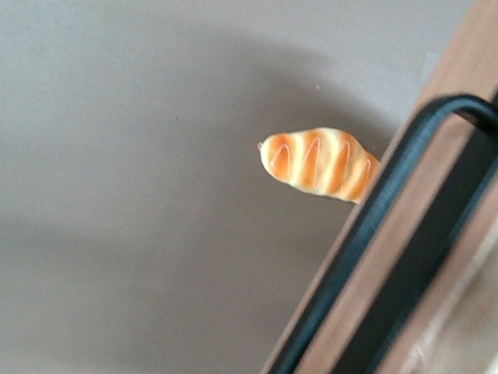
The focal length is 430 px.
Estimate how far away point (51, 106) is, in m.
0.373
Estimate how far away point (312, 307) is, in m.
0.181
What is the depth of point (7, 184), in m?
0.385
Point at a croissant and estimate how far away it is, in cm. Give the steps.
Pixel: (318, 163)
Edge pixels: (310, 193), (324, 127)
Size in the image = sqrt((324 - 310)^2 + (193 - 127)^2) = 67 px
Real size ≈ 6.0 cm
Depth = focal length * real size / size in the image = 430 * 6.0 / 67 = 38.5 cm
